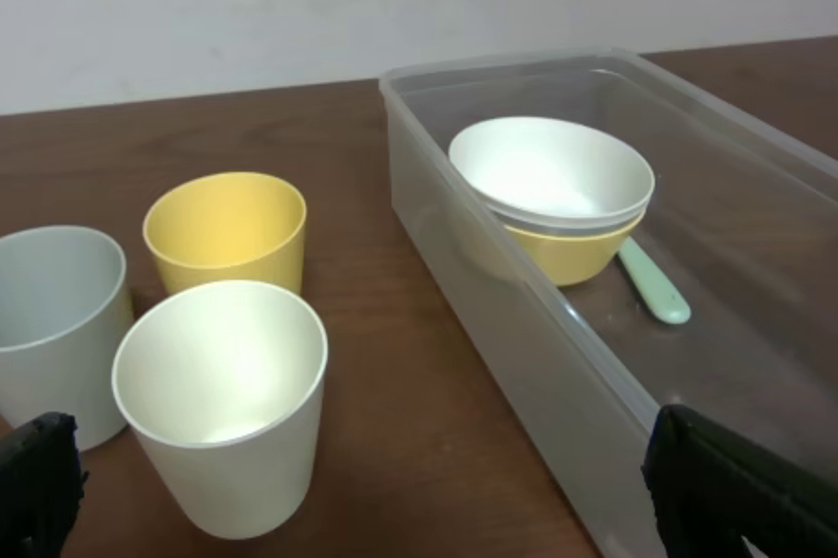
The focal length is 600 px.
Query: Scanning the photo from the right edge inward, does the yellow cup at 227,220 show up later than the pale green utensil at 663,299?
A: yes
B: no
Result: A
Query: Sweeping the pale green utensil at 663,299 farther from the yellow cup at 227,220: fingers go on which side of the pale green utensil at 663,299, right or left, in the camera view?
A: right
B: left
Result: B
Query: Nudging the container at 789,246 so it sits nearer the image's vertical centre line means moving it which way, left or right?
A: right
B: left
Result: B
